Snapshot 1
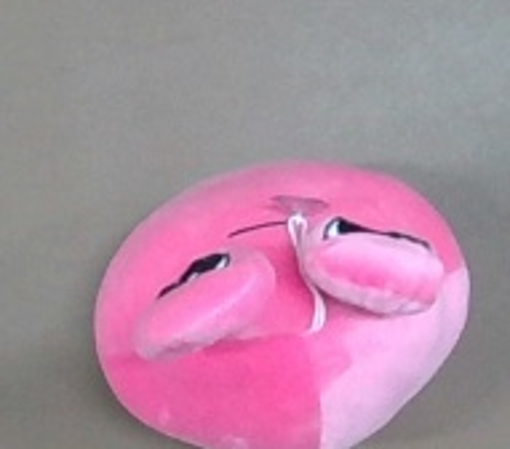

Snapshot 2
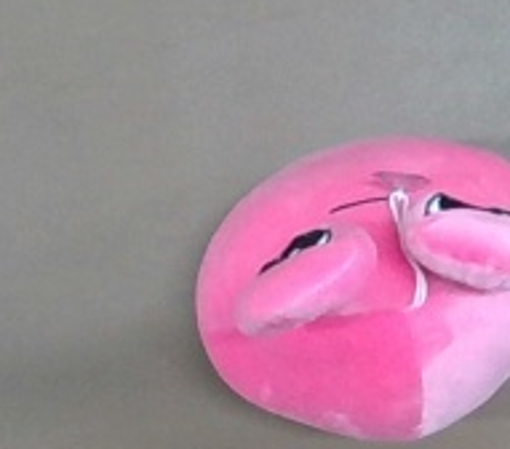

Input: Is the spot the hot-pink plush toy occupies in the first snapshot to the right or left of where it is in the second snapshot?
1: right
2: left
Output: 2
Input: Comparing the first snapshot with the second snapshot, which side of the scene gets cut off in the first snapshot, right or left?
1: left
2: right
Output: 1
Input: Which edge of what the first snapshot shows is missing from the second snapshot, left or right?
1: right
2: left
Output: 1
